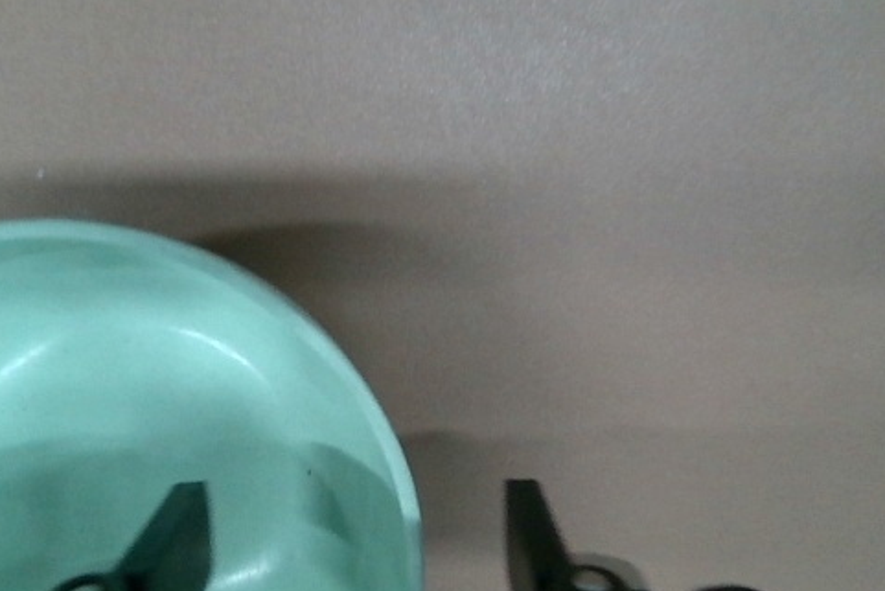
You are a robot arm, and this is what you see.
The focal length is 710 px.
am i left of the bowl at pixel <32, 396>
Reply YES or NO.
=> NO
wrist cam: the bowl at pixel <32, 396> above or below the jaws' center line, how far
A rough figure will do. Tell me briefly.
=> A correction of 2 centimetres up.
Checking: how far is the bowl at pixel <32, 396> from my camera right now? A rough figure will do. Tell me briefly.
=> 17 centimetres from the camera.
